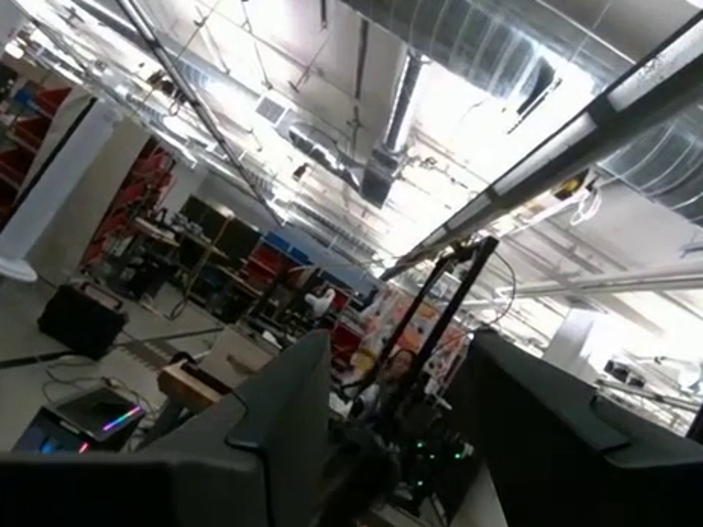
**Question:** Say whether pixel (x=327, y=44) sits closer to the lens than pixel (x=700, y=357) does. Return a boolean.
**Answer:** True

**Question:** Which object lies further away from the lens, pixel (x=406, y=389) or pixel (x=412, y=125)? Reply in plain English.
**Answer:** pixel (x=412, y=125)

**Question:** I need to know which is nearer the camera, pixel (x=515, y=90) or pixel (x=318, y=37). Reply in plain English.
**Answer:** Pixel (x=515, y=90).

